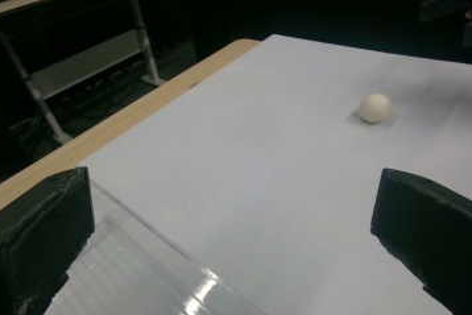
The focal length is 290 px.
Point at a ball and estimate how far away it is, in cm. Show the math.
Pixel: (375, 107)
Opposite edges: (374, 92), (374, 123)
Apparent span = 123 - 92 = 31 px
Actual span ≈ 4.2 cm
Depth = focal length × actual span / apparent span = 290 × 4.2 / 31 = 39.3 cm
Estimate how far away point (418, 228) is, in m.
0.067
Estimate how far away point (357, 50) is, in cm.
57.1
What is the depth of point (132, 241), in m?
0.317
